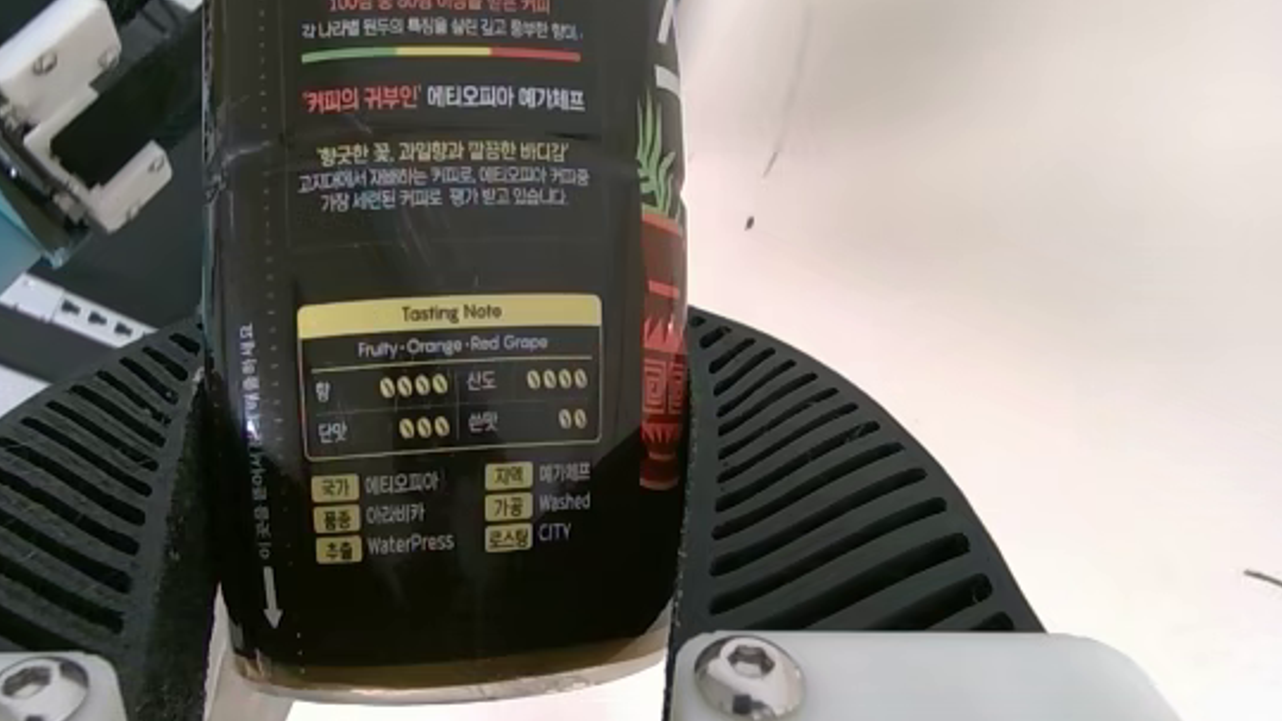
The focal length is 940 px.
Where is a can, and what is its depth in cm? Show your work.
Location: (443, 272)
Edges: (210, 235), (683, 235)
Size in the image = 683 - 210 = 473 px
Real size ≈ 5.2 cm
Depth = focal length · real size / size in the image = 940 · 5.2 / 473 = 10.3 cm
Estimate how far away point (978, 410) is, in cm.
33.1
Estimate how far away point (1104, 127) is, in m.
0.34
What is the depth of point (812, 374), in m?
0.10
